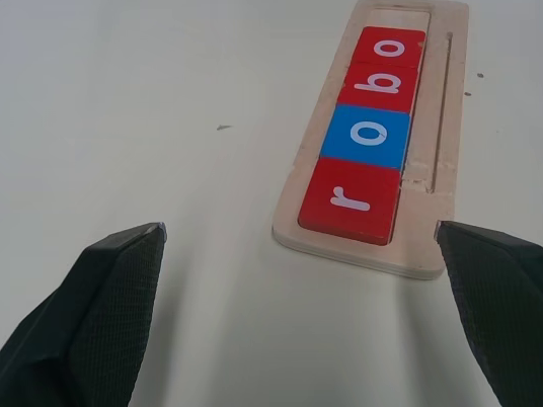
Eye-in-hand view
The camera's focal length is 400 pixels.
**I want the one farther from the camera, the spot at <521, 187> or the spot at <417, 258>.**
The spot at <521, 187>

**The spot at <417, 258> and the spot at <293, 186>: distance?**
Approximately 5.0 cm

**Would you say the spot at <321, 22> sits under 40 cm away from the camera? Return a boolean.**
True

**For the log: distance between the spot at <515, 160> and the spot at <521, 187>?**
Approximately 1.4 cm

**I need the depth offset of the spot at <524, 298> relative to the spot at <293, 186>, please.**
Approximately -8.0 cm

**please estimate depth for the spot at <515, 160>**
Approximately 15.5 cm

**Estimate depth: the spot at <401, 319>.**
Approximately 12.2 cm

